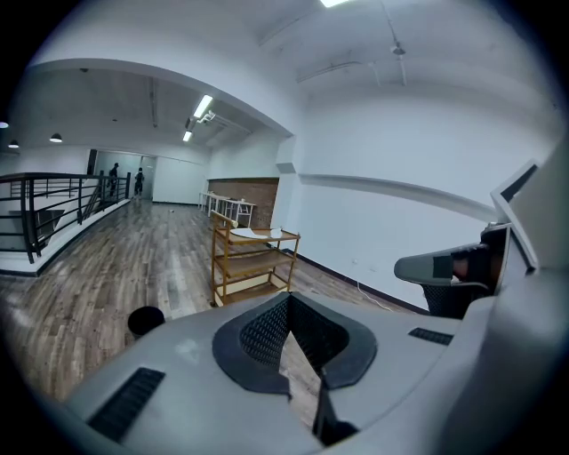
From the viewpoint of this photo, the spot at [258, 185] is 3.3 m away.
For the spot at [405, 289] versus the spot at [286, 201], the deeper object is the spot at [286, 201].
The distance from the camera to the spot at [212, 265] is 0.9 m.
The spot at [347, 172] has a depth from the camera of 1.7 m.
From the viewpoint of this photo, the spot at [332, 115] is 1.8 m away.
The spot at [389, 145] appears at a camera distance of 1.3 m.
